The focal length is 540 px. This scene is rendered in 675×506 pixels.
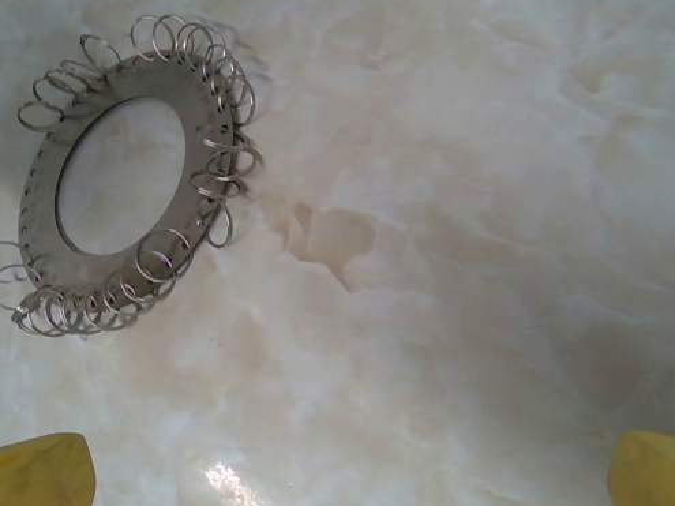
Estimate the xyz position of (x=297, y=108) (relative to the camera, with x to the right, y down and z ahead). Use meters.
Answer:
(-0.017, -0.063, 0.236)

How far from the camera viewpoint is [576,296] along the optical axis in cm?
16.6

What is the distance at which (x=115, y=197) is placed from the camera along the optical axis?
269 millimetres

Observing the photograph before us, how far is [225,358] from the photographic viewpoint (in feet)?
0.701

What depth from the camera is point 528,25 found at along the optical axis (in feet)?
0.659

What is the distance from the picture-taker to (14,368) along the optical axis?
0.263 m

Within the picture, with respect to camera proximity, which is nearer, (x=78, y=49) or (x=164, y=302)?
(x=164, y=302)

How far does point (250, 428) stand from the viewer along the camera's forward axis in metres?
0.200

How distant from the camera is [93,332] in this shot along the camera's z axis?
0.246 meters

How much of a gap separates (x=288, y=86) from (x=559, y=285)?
0.478 feet

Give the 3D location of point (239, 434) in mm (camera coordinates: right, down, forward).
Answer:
(-37, 68, 201)

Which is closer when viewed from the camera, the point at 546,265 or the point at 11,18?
the point at 546,265

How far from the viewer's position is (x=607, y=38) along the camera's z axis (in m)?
0.186

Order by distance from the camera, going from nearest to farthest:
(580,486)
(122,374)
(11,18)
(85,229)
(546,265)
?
(580,486) < (546,265) < (122,374) < (85,229) < (11,18)

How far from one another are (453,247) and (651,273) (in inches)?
2.44

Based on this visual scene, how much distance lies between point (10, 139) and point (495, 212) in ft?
0.952

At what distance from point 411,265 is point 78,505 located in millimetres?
129

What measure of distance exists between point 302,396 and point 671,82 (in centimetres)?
16.5

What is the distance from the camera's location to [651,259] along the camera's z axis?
0.161m

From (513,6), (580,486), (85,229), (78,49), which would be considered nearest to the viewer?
(580,486)

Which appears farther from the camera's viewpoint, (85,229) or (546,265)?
(85,229)

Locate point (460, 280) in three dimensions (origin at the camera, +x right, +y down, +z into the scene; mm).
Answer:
(42, 9, 183)

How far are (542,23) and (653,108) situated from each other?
0.054 metres
